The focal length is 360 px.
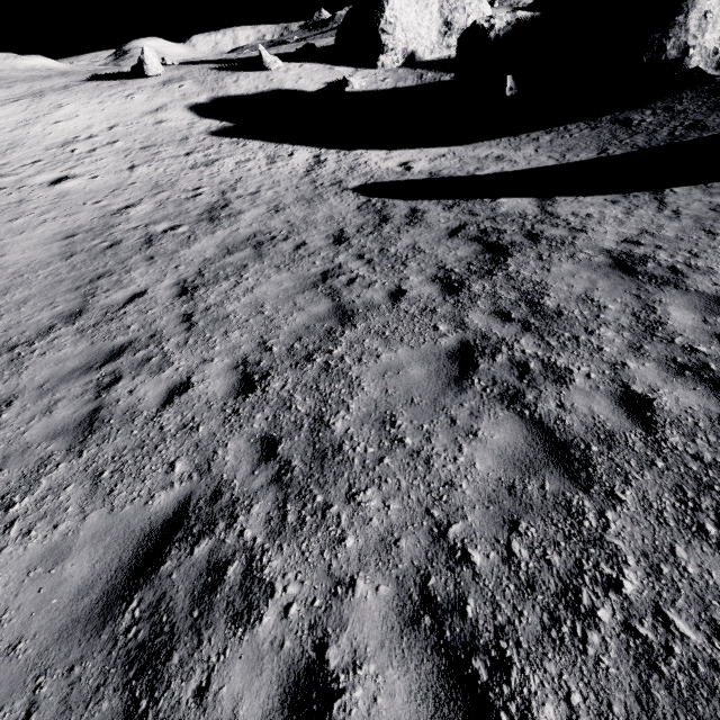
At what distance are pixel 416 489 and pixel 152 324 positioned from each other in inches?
239

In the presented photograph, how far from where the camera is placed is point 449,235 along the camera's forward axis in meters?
9.27

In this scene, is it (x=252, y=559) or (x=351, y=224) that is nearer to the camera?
(x=252, y=559)

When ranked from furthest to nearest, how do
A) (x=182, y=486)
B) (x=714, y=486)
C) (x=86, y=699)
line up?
(x=182, y=486), (x=714, y=486), (x=86, y=699)

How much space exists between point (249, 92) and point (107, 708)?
34.0 metres

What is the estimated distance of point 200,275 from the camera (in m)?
8.71

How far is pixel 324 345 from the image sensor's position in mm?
5715

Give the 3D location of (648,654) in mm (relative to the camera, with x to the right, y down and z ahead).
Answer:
(1840, 1875, 2295)

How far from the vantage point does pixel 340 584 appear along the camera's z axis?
2.89m

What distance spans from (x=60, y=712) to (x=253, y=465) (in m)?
2.16

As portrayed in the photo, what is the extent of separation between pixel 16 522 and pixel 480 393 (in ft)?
17.3

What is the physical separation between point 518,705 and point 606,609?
0.90 meters

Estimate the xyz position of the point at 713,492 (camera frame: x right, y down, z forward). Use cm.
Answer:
(300, 112, 305)

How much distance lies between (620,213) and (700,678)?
994 cm

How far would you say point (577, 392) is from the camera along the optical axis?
4219 millimetres

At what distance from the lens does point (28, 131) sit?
809 inches

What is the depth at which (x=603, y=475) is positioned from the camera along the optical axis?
3.32m

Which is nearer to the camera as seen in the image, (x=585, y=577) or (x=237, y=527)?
(x=585, y=577)

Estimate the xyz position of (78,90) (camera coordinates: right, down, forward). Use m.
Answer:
(-20.50, -19.60, 26.19)

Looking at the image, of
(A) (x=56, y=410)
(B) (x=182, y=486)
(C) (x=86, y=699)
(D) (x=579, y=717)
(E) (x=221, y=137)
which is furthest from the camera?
(E) (x=221, y=137)

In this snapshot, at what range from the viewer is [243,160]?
18297mm

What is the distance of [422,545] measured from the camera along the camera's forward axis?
3.04 m

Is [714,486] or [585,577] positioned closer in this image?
[585,577]
